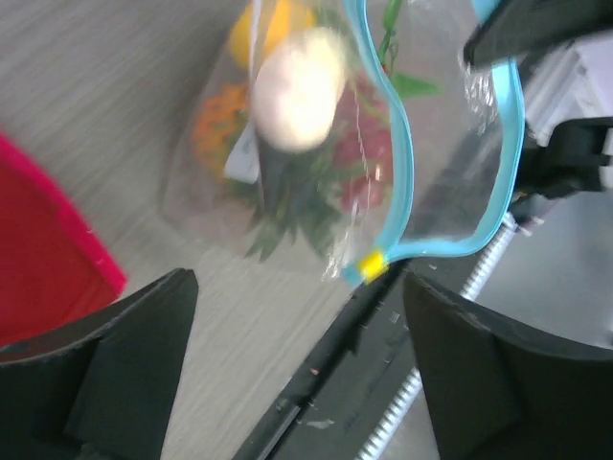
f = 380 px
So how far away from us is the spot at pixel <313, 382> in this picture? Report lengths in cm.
43 centimetres

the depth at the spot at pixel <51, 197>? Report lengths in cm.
28 centimetres

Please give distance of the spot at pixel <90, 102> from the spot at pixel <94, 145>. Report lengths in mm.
37 millimetres

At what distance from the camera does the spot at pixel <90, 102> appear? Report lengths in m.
0.32 metres

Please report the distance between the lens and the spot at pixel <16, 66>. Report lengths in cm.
29 centimetres

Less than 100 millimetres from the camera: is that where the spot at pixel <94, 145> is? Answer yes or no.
No

